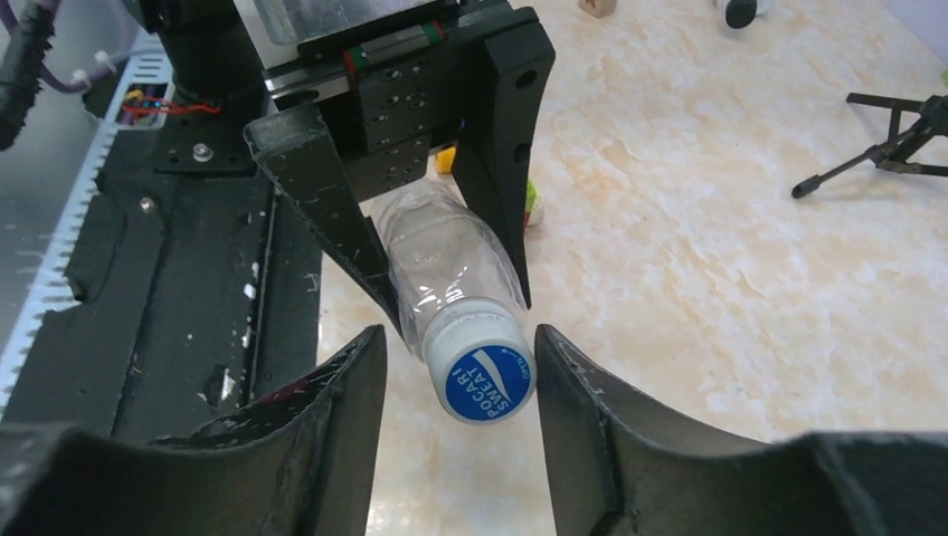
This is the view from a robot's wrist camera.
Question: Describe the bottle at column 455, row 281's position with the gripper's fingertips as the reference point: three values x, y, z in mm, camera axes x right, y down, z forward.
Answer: [-2, -17, 16]

